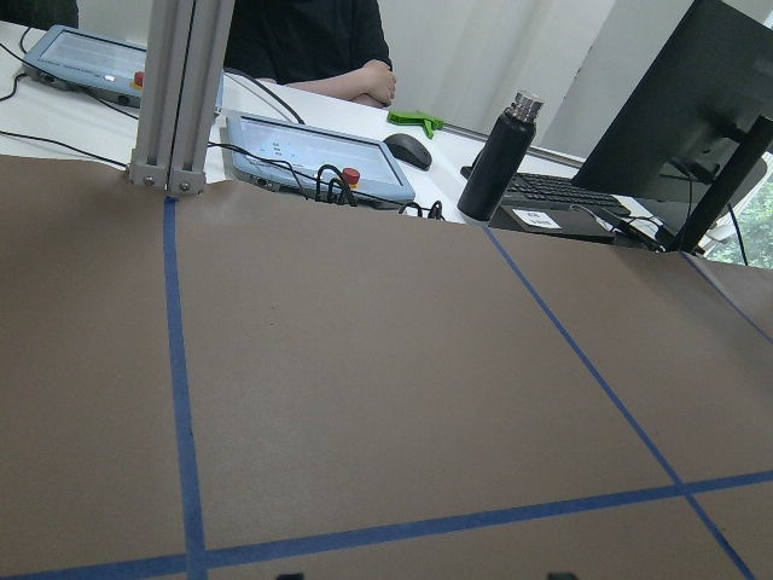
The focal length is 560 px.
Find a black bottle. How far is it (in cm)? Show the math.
Location: (500, 157)
Edges: (470, 215), (533, 95)
Size in pixels = sqrt((533 - 470)**2 + (215 - 95)**2) = 136 px
Actual size ~ 22.7 cm
Depth = focal length * actual size / size in pixels = 560 * 22.7 / 136 = 93.5 cm
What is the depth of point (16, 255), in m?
0.417
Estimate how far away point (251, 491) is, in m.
0.335
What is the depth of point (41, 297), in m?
0.395
